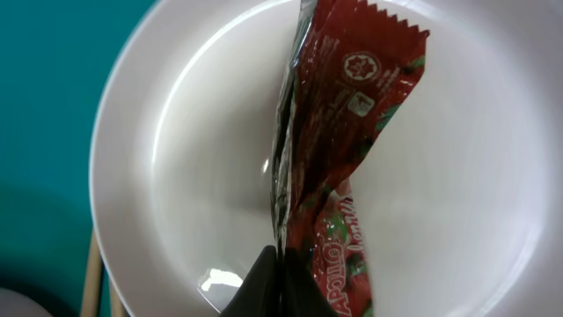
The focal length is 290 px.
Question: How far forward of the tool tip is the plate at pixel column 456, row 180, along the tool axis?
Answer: 2.5 centimeters

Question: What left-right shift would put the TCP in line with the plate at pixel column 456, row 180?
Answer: right by 6.8 centimeters

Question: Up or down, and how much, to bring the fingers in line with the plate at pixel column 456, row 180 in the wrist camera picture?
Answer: up by 1.8 centimeters

